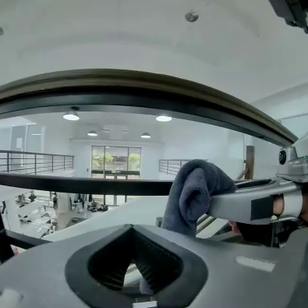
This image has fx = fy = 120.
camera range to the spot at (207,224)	2.0 m
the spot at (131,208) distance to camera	1.7 m
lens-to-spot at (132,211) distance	1.7 m
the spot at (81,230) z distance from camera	1.5 m
